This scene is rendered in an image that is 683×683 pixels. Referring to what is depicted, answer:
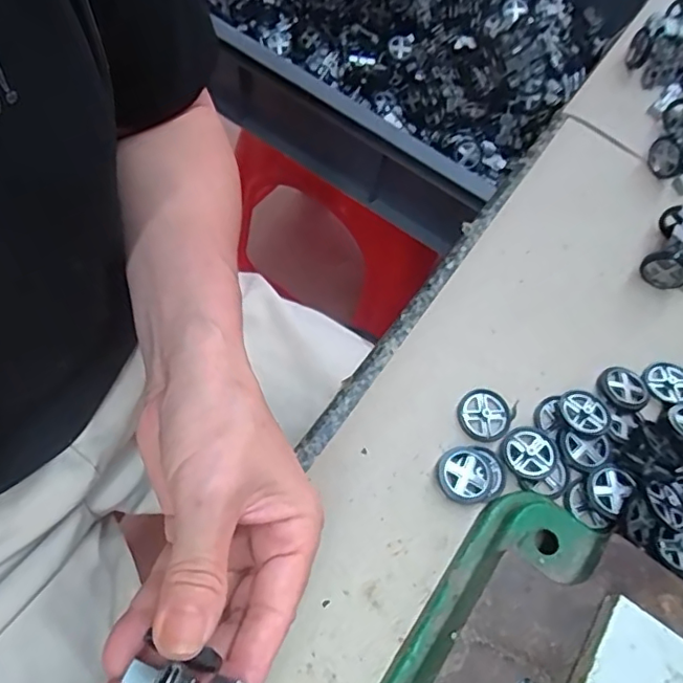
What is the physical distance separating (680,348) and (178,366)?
29.0cm

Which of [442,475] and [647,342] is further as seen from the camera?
[647,342]

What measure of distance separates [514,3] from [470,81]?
10.4 cm

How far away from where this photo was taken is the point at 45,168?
1.181 feet

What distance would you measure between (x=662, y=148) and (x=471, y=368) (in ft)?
0.71

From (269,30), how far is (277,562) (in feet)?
2.01

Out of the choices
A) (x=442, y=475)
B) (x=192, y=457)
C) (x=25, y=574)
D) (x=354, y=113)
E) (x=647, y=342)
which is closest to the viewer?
(x=192, y=457)

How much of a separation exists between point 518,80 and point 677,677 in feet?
1.67

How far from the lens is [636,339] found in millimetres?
353

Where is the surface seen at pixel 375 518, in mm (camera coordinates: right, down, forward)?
(16, 85, 288)

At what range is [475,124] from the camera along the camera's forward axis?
0.58 meters

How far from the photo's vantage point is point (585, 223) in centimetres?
38.5

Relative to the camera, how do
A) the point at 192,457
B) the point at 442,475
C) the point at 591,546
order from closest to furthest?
the point at 192,457, the point at 591,546, the point at 442,475

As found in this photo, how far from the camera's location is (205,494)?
8.05 inches

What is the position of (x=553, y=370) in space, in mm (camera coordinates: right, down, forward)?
(119, 16, 334)

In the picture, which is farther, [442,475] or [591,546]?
[442,475]

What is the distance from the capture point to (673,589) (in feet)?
0.83

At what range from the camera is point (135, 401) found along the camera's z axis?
15.65 inches

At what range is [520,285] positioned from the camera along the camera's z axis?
0.36 m

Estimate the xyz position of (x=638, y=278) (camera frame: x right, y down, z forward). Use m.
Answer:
(0.185, -0.039, 0.372)

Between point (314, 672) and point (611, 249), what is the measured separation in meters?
0.30

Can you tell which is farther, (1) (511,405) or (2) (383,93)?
(2) (383,93)

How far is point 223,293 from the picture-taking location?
0.28 meters
